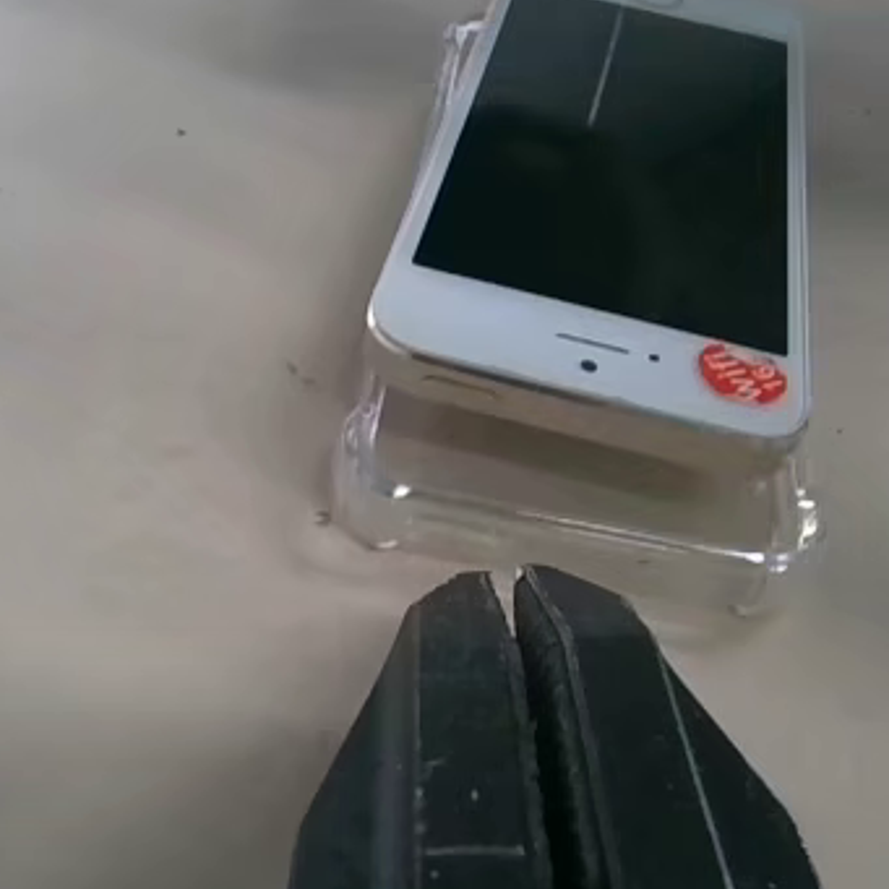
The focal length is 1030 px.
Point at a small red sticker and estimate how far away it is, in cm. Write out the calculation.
Position in the image: (744, 379)
Endpoints: (700, 361), (783, 393)
Size in the image = √((783 − 700)² + (393 − 361)²) = 89 px
Actual size ≈ 1.0 cm
Distance from the camera = focal length × actual size ÷ size in the image = 1030 × 1.0 ÷ 89 = 11.6 cm
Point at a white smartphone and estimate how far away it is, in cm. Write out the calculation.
Position in the image: (595, 277)
Endpoints: (426, 157), (803, 251)
Size in the image = √((803 − 426)² + (251 − 157)²) = 389 px
Actual size ≈ 5.2 cm
Distance from the camera = focal length × actual size ÷ size in the image = 1030 × 5.2 ÷ 389 = 13.8 cm
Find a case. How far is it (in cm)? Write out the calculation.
Position in the image: (439, 478)
Endpoints: (338, 447), (816, 542)
Size in the image = √((816 − 338)² + (542 − 447)²) = 487 px
Actual size ≈ 6.0 cm
Distance from the camera = focal length × actual size ÷ size in the image = 1030 × 6.0 ÷ 487 = 12.7 cm
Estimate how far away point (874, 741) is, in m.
0.112
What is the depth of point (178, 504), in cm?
11.8
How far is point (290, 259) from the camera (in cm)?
14.5
